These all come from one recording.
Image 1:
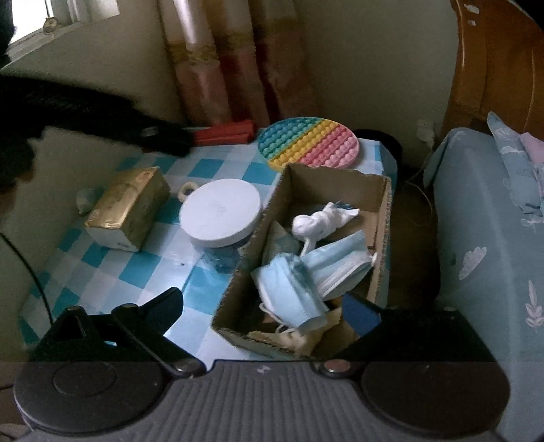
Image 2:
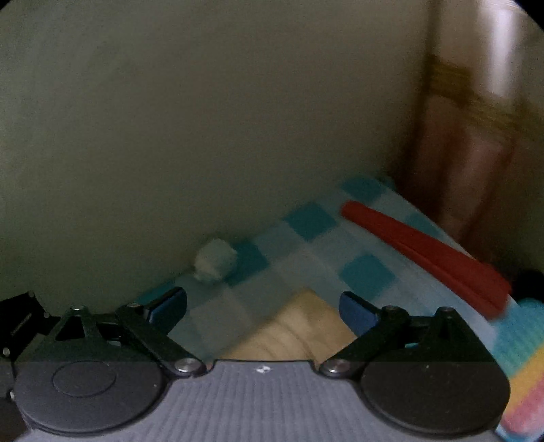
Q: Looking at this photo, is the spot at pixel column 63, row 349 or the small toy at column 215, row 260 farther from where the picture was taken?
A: Of the spot at pixel column 63, row 349 and the small toy at column 215, row 260, the one farther from the camera is the small toy at column 215, row 260.
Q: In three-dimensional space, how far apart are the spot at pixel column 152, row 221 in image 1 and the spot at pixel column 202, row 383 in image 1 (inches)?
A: The estimated distance from the spot at pixel column 202, row 383 in image 1 to the spot at pixel column 152, row 221 in image 1 is 14.2 in.
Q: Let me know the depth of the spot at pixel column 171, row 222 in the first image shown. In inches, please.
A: The spot at pixel column 171, row 222 in the first image shown sits 14.7 in from the camera.
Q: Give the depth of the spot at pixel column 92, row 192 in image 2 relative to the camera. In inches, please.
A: The spot at pixel column 92, row 192 in image 2 lies at roughly 6.8 in from the camera.
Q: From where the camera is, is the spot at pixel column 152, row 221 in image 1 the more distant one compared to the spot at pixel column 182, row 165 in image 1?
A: no
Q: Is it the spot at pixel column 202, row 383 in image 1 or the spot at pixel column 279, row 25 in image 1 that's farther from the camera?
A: From the camera's viewpoint, the farther of the spot at pixel column 202, row 383 in image 1 and the spot at pixel column 279, row 25 in image 1 is the spot at pixel column 279, row 25 in image 1.
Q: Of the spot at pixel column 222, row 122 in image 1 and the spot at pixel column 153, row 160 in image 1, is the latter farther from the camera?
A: no
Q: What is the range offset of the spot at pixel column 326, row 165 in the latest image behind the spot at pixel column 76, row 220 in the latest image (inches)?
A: The depth of the spot at pixel column 326, row 165 in the latest image exceeds that of the spot at pixel column 76, row 220 in the latest image by 6.0 in.
